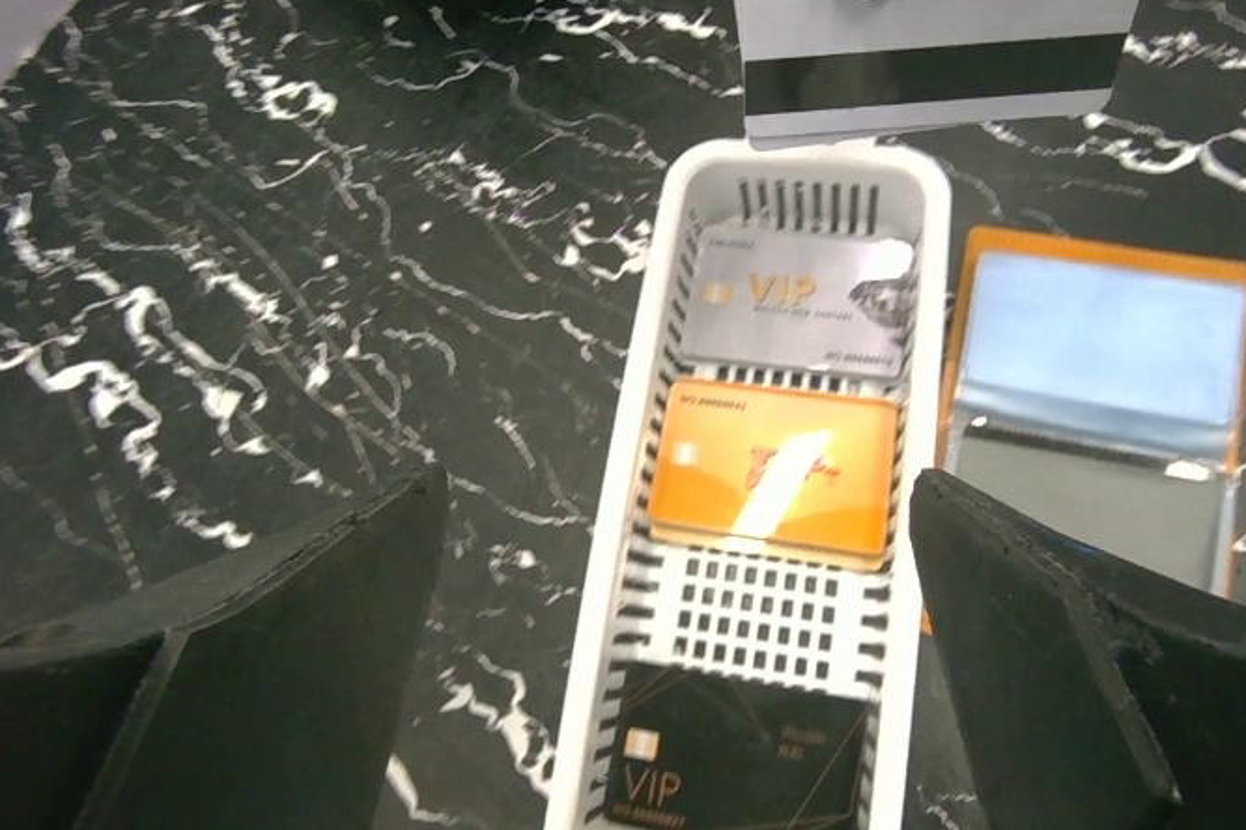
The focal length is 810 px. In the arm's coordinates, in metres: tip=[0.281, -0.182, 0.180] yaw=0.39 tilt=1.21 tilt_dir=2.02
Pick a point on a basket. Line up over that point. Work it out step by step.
Basket: pixel (830, 617)
Going straight down, the gripper lands at: (742, 576)
Error right in the image ≈ 0.032 m
Error up in the image ≈ -0.015 m
Image right, in the arm's axes = (cos(yaw), sin(yaw)) = (cos(0.39), sin(0.39)) = (0.925, 0.380)
Image up, in the arm's axes = (-sin(yaw), cos(yaw)) = (-0.380, 0.925)
Move = error right × image right + error up × image up = 0.032 × (0.925, 0.380) + (-0.015) × (-0.380, 0.925) = (0.035, -0.002) m
Goal = tip + move = (0.281, -0.182) + (0.035, -0.002) = (0.316, -0.184) m
Distance to move = √(0.035² + (-0.002)²) = 0.035 m
Lined up before the move (within 0.02 m)? 0.035 ≥ 0.02, so no
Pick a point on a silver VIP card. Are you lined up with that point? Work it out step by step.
Silver VIP card: pixel (802, 298)
Going straight down, the gripper lands at: (742, 576)
Error right in the image ≈ 0.027 m
Error up in the image ≈ 0.106 m
Image right, in the arm's axes = (cos(yaw), sin(yaw)) = (cos(0.39), sin(0.39)) = (0.925, 0.380)
Image up, in the arm's axes = (-sin(yaw), cos(yaw)) = (-0.380, 0.925)
Move = error right × image right + error up × image up = 0.027 × (0.925, 0.380) + 0.106 × (-0.380, 0.925) = (-0.015, 0.108) m
Goal = tip + move = (0.281, -0.182) + (-0.015, 0.108) = (0.266, -0.074) m
Distance to move = √((-0.015)² + 0.108²) = 0.109 m
Lined up (within 0.02 m)? 0.109 ≥ 0.02, so no
